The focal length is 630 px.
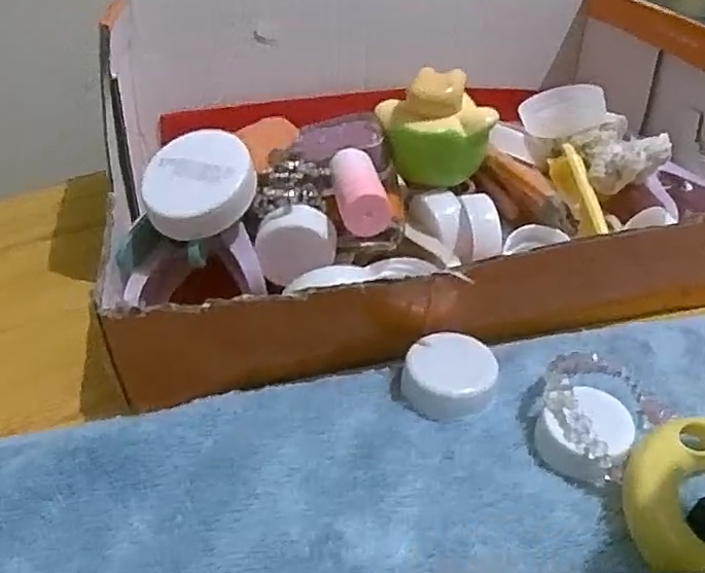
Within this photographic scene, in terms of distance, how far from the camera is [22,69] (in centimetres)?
103.8

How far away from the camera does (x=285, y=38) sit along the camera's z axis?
344 millimetres

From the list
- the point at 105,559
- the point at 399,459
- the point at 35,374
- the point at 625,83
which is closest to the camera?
the point at 105,559

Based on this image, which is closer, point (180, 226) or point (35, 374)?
point (180, 226)

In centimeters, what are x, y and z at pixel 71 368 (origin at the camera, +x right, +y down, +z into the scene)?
(-11.3, 2.6, 23.4)

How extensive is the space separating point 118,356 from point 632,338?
0.615 ft

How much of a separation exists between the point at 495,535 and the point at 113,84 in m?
0.221

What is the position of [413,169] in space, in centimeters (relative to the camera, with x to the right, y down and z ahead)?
(2.2, -4.7, 24.8)

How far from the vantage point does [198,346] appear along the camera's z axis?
19.2 centimetres

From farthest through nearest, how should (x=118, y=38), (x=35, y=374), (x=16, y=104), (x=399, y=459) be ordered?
(x=16, y=104) > (x=118, y=38) > (x=35, y=374) > (x=399, y=459)

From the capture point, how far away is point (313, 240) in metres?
0.221

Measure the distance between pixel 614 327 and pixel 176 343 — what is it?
166mm

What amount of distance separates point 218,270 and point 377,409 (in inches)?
3.12

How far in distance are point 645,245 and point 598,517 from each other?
0.330ft

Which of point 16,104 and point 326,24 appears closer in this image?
point 326,24

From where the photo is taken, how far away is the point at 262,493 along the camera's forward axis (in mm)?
177

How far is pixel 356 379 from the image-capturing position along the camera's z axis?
0.213m

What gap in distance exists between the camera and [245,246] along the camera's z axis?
0.217 metres

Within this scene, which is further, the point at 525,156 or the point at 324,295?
the point at 525,156

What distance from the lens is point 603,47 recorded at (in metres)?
0.358

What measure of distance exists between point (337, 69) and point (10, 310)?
0.219m

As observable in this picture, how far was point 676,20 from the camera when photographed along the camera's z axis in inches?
11.27

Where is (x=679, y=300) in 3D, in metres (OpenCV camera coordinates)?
(0.139, 0.001, 0.246)
